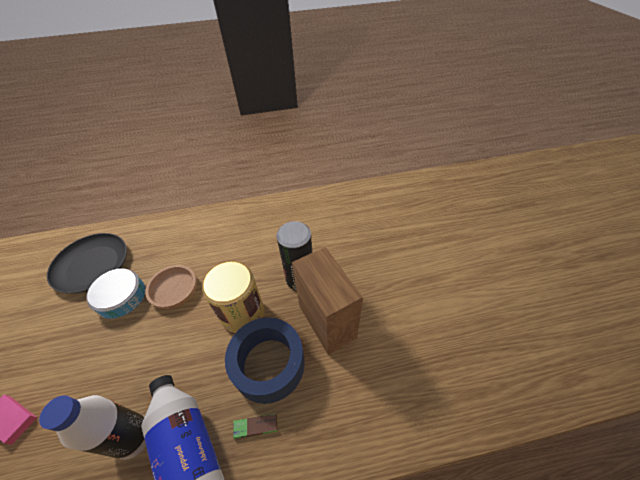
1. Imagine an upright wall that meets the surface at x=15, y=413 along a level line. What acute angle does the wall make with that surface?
89°
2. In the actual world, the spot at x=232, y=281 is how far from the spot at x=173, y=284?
7.5 inches
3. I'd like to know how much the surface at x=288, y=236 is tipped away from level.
0°
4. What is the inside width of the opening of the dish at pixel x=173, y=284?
3.0 inches
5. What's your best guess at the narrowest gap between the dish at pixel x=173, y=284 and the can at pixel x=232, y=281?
2.5 inches
